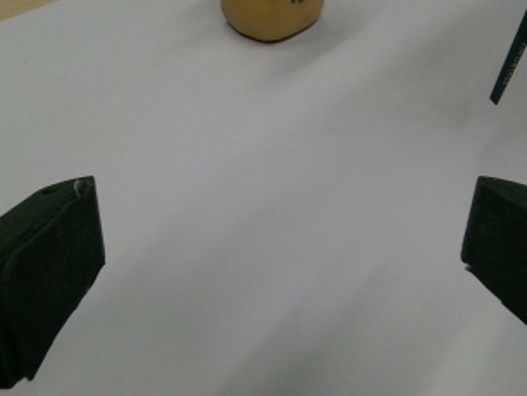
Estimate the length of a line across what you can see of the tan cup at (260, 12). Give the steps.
Physical size: about 7.6 cm
Edge pixels: (223, 12), (321, 12)
Size in the image = 321 - 223 = 98 px
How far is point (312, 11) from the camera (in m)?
0.285
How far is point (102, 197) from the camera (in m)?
0.197
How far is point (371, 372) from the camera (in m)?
0.146
